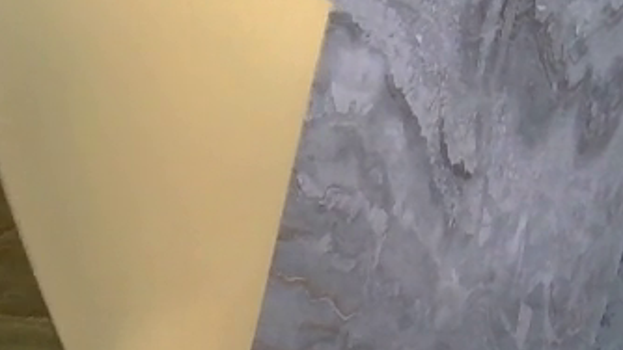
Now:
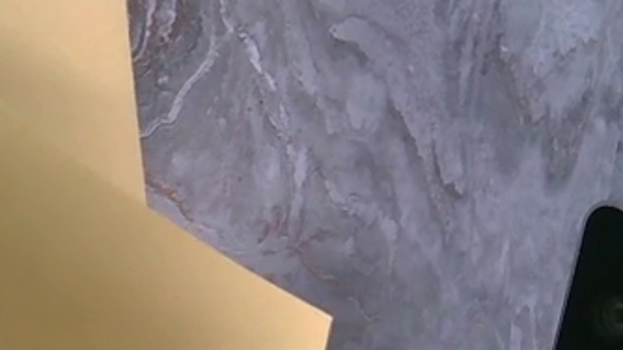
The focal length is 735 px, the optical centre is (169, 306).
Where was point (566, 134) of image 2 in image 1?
[608, 98]
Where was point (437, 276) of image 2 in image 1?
[434, 263]
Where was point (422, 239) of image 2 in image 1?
[419, 226]
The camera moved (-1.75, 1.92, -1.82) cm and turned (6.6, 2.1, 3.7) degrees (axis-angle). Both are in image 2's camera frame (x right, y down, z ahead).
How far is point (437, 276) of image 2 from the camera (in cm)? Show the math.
Same point in image 1: (434, 263)
Lens distortion: small
With the camera's turn undone = (434, 263) rotated by (-6.6, -2.1, -3.7) degrees = (403, 332)
Disparity in y = 332 − 276 = 56 px
Pixels from centre = 332 − 306 = 26 px
Depth = (focal length × move down − pixels from centre × move ahead) ÷ disparity = (735 × 1.92 − 26 × (-1.82)) ÷ 56 = (1411.2 − (-47.32)) ÷ 56 = 1458.52 ÷ 56 = 26.0 cm
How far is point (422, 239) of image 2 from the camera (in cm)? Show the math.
Same point in image 1: (419, 226)
Lens distortion: small
With the camera's turn undone = (419, 226) rotated by (-6.6, -2.1, -3.7) degrees = (385, 297)
Disparity in y = 297 − 239 = 58 px
Pixels from centre = 297 − 306 = -9 px
Depth = (focal length × move down − pixels from centre × move ahead) ÷ disparity = (735 × 1.92 − (-9) × (-1.82)) ÷ 58 = (1411.2 − 16.38) ÷ 58 = 1394.82 ÷ 58 = 24.0 cm
